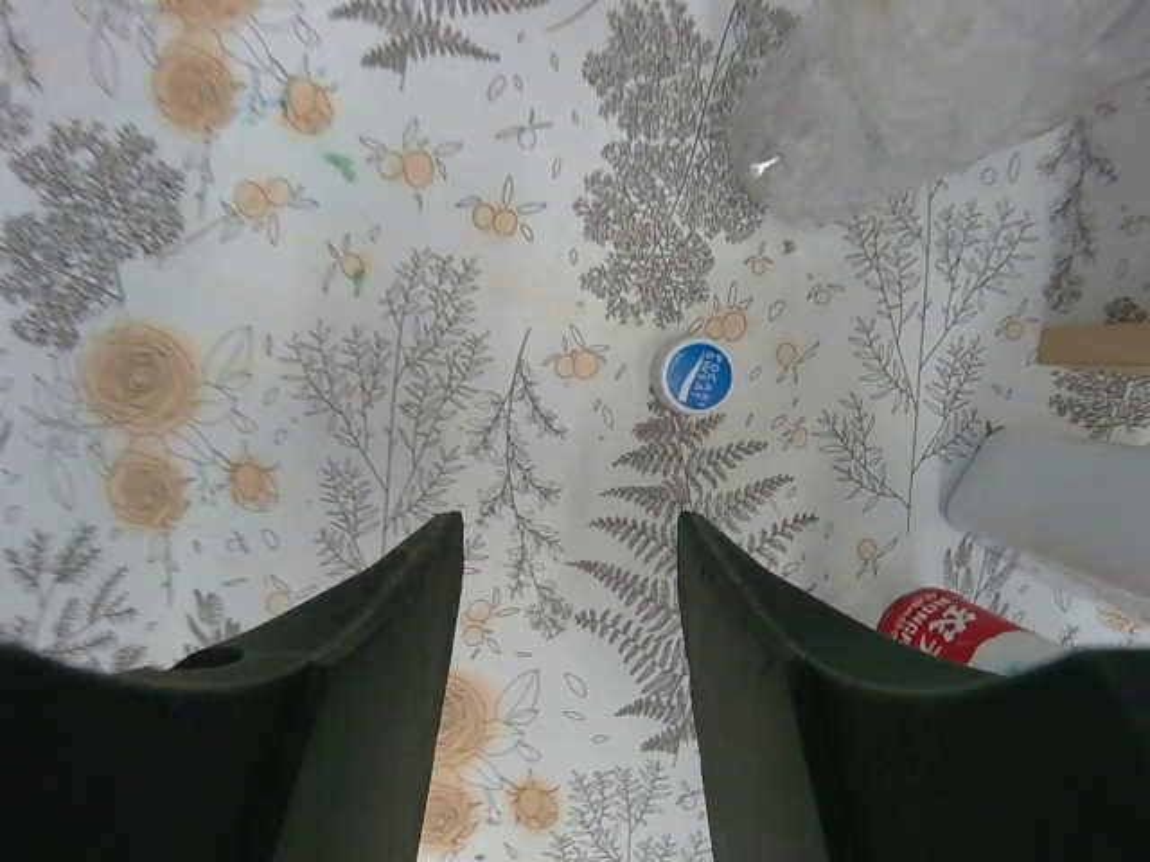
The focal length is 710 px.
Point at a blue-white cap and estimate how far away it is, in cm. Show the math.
Pixel: (692, 376)
Endpoints: (653, 376), (734, 376)
Apparent span = 734 - 653 = 81 px
True span: about 3.0 cm
Distance from the camera = focal length * true span / apparent span = 710 * 3.0 / 81 = 26.3 cm
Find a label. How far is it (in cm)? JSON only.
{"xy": [931, 620], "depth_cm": 24.0}
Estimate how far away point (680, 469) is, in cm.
28.0
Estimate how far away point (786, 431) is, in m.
0.282
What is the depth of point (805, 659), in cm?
7.4
